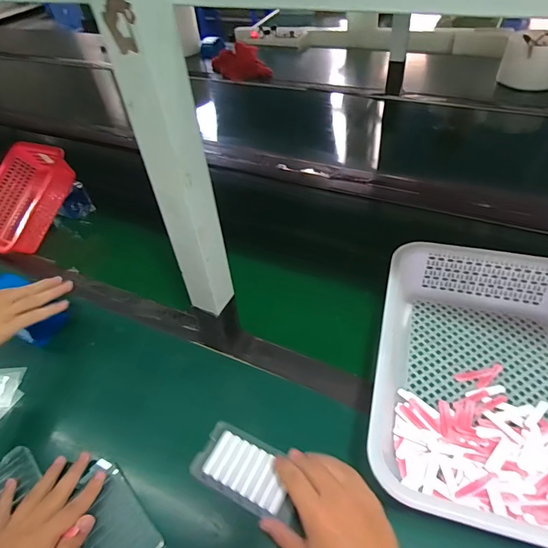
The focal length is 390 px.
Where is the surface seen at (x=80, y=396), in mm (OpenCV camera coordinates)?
(-281, 178, 564)

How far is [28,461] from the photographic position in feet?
1.548

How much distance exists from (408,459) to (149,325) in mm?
410

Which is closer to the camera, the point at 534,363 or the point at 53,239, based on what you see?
the point at 534,363

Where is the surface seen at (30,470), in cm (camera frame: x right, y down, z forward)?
(-29.1, 23.4, 46.3)

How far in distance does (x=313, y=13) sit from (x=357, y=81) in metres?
0.605

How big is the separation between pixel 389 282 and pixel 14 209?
2.518 ft

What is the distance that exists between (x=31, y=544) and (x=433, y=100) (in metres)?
1.262

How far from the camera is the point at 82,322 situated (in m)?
0.594

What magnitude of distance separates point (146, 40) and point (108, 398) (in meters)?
0.486

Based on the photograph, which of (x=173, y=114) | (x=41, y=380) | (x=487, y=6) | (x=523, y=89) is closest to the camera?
(x=173, y=114)

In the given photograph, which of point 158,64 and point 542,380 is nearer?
point 158,64

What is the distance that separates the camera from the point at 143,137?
1.103 feet

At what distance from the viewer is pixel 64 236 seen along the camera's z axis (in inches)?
33.08

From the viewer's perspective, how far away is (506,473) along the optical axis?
0.412m

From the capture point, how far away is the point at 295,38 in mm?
1568

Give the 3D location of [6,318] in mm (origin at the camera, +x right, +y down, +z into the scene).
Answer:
(-353, 59, 513)

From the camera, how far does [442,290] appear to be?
59.9 cm

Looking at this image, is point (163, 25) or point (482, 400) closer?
point (163, 25)

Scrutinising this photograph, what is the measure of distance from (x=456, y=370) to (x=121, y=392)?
0.479m

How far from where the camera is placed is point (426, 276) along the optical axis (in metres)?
0.595

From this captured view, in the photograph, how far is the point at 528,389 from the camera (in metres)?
0.490

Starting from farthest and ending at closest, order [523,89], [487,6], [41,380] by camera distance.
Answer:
1. [487,6]
2. [523,89]
3. [41,380]
